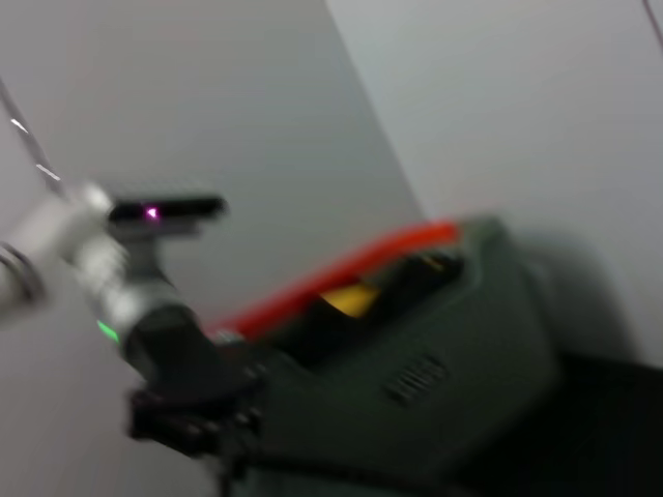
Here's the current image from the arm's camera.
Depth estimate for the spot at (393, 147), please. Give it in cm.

About 82.7 cm.

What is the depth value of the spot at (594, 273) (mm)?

About 615 mm.

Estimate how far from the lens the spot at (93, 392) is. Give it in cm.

About 70.2 cm.

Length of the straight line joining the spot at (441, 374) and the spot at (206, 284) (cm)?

About 31.8 cm.

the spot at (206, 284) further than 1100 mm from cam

Nope.

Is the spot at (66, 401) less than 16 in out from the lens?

Nope.

